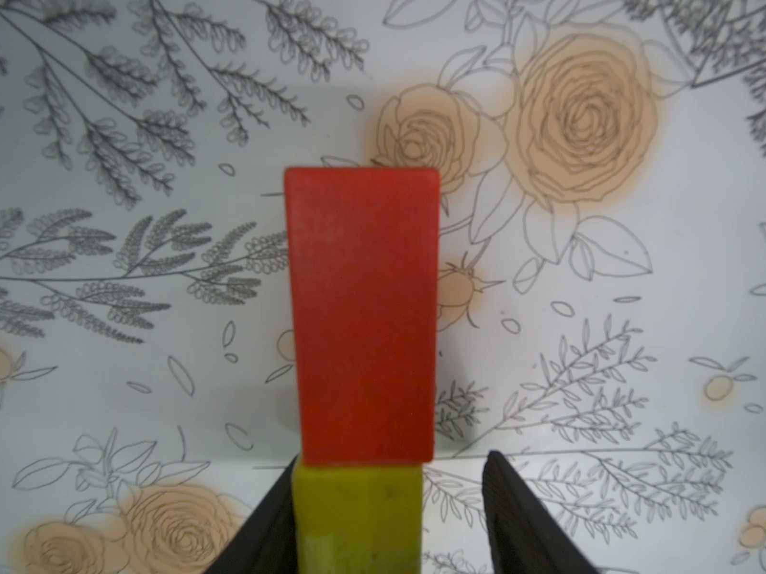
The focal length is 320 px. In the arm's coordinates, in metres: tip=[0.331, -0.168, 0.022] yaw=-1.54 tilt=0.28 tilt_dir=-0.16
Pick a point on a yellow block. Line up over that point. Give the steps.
Yellow block: pixel (355, 505)
Where the gripper would land: (393, 467)
Error right in the picture: about -0.010 m
Error up in the picture: about 0.008 m, ignoring height (the point only appears below the landing spot because of the viewpoint)
Picture right, in the arm's axes = (cos(yaw), sin(yaw)) = (cos(-1.54), sin(-1.54)) = (0.031, -1.000)
Picture up, in the arm's axes = (-sin(yaw), cos(yaw)) = (1.000, 0.031)
Move = error right * picture right + error up * picture up = -0.010 * (0.031, -1.000) + 0.008 * (1.000, 0.031) = (0.008, 0.010) m
New position = tip + move = (0.331, -0.168) + (0.008, 0.010) = (0.339, -0.158) m
Length of the move = sqrt(0.008^2 + 0.010^2) = 0.013 m
Lined up to begin with (within 0.02 m)? 0.013 < 0.02, so yes
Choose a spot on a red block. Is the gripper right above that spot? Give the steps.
Red block: pixel (365, 387)
Where the gripper would land: (393, 467)
Error right in the picture: about -0.007 m
Error up in the picture: about 0.034 m
Picture right, in the arm's axes = (cos(yaw), sin(yaw)) = (cos(-1.54), sin(-1.54)) = (0.031, -1.000)
Picture up, in the arm's axes = (-sin(yaw), cos(yaw)) = (1.000, 0.031)
Move = error right * picture right + error up * picture up = -0.007 * (0.031, -1.000) + 0.034 * (1.000, 0.031) = (0.034, 0.008) m
New position = tip + move = (0.331, -0.168) + (0.034, 0.008) = (0.365, -0.160) m
Length of the move = sqrt(0.034^2 + 0.008^2) = 0.035 m
Lined up (within 0.02 m)? 0.035 >= 0.02, so no
